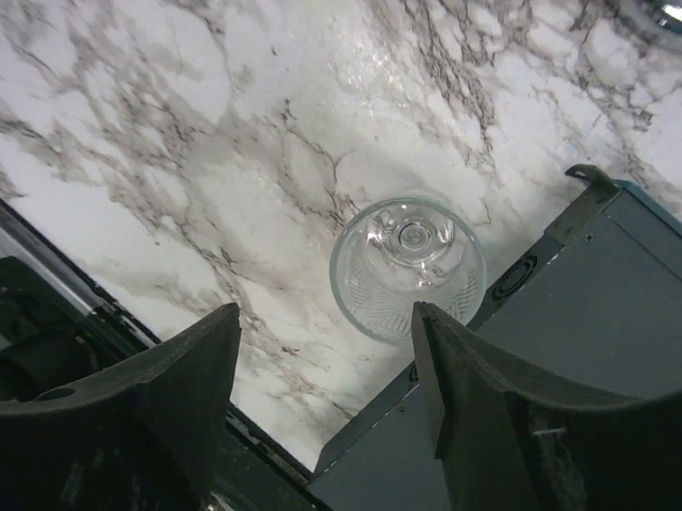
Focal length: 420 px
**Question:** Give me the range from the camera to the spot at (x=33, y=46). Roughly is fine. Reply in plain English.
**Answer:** The estimated depth of the spot at (x=33, y=46) from the camera is 0.31 metres.

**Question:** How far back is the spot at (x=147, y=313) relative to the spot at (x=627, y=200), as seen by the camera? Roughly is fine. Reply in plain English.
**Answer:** From the viewpoint, the spot at (x=147, y=313) is farther than the spot at (x=627, y=200) by approximately 0.13 metres.

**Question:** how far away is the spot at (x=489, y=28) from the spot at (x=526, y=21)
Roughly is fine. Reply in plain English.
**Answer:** The distance of the spot at (x=526, y=21) from the spot at (x=489, y=28) is about 0.02 metres.

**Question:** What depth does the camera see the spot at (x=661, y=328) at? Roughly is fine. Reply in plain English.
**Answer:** In this image, the depth of the spot at (x=661, y=328) is roughly 0.23 metres.

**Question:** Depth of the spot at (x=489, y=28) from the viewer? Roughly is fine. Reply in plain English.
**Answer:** Relative to the camera, the spot at (x=489, y=28) sits at a depth of 0.25 metres.

